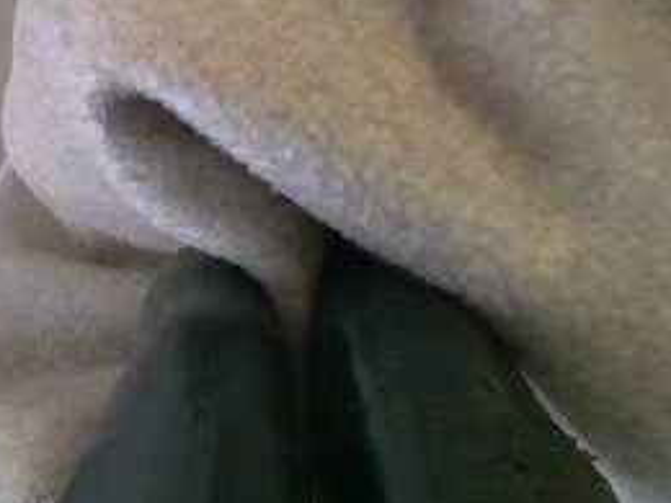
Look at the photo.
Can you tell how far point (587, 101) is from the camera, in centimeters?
Approx. 7.7 centimeters.
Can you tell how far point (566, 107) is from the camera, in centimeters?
Approx. 7.7 centimeters.
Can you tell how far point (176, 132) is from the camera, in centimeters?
Approx. 7.6 centimeters.
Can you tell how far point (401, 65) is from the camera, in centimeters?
Approx. 7.5 centimeters.
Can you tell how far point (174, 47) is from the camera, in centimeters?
Approx. 7.1 centimeters.
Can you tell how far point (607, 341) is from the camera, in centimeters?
Approx. 7.8 centimeters.
